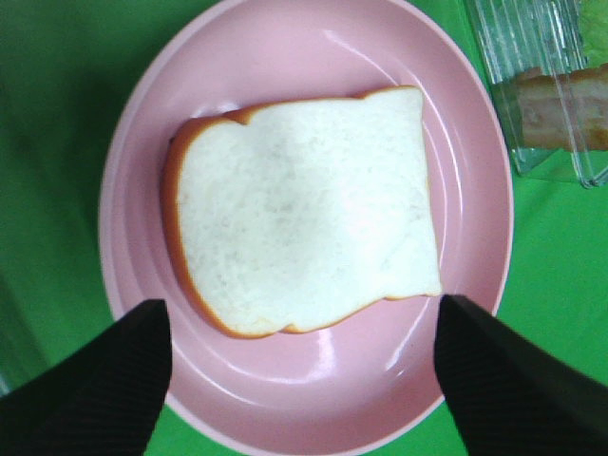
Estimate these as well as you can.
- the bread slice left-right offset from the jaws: Right by 0.2 centimeters.
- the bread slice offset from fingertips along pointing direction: 8.7 centimeters.
